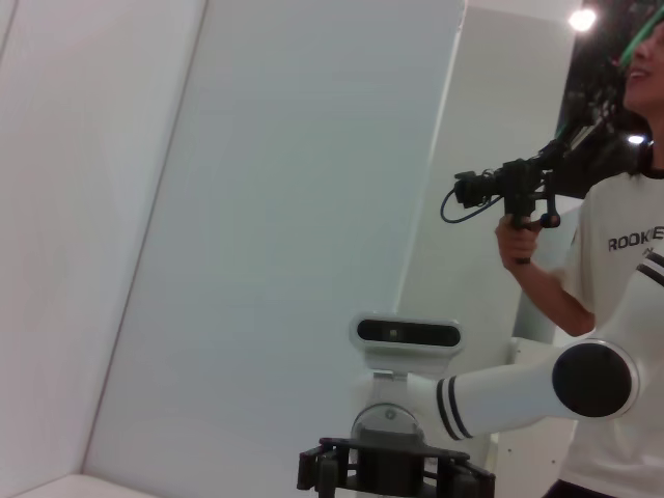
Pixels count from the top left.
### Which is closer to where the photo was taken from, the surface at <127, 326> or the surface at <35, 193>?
surface at <35, 193>

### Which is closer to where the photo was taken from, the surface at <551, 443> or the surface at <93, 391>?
surface at <93, 391>

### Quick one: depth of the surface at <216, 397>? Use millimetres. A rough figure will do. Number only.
919

